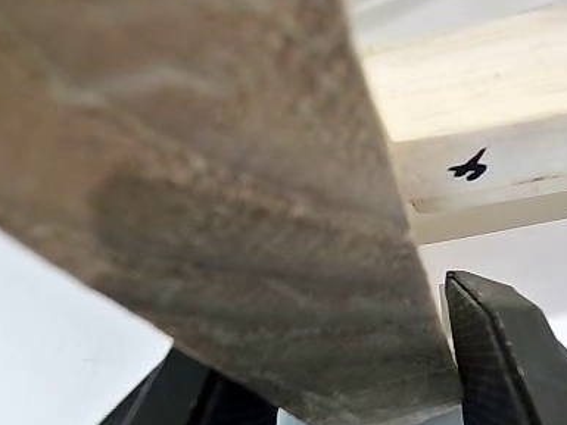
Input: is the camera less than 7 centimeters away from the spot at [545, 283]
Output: Nope.
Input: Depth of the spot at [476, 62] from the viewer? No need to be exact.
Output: 10 centimeters.
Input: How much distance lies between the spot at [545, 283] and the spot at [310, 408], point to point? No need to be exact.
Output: 7 centimeters.
